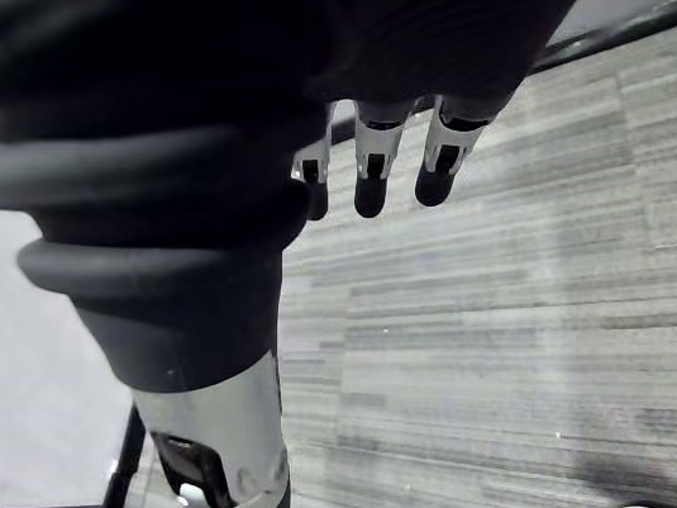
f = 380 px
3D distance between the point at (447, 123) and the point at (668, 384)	55 cm.
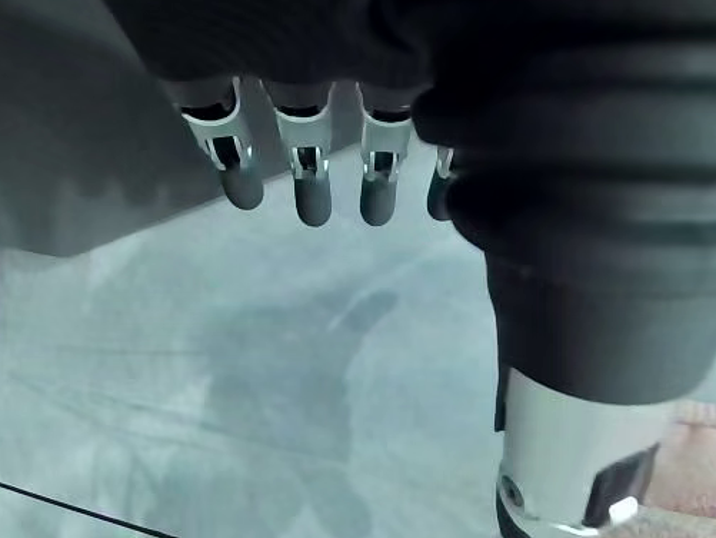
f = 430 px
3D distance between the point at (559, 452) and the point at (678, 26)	7 cm.
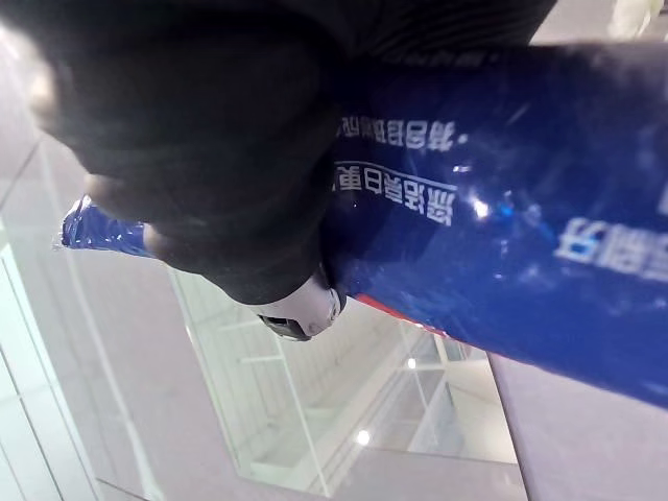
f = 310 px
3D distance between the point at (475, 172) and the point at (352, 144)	3 cm.
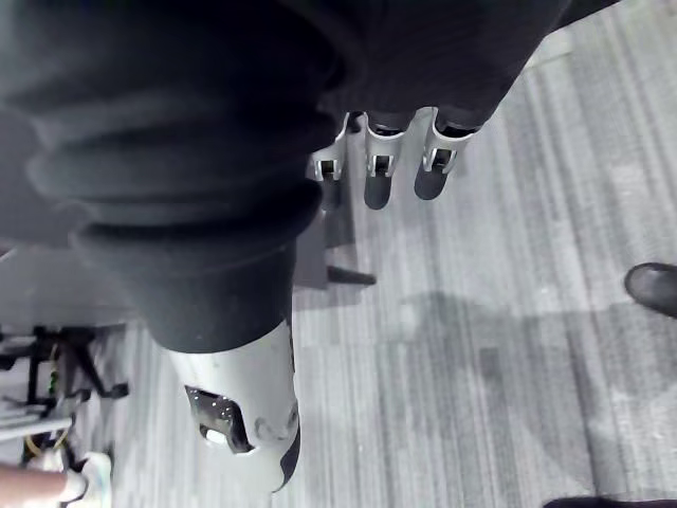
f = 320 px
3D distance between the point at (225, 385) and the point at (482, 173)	68 cm.
